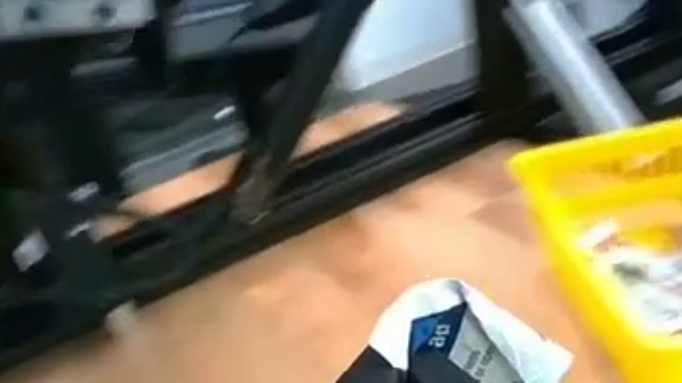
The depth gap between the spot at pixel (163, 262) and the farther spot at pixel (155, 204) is 131 millimeters.
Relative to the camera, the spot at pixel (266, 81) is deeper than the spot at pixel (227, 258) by 318 millimeters.
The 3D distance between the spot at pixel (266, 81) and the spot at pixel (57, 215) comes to 373 millimeters.
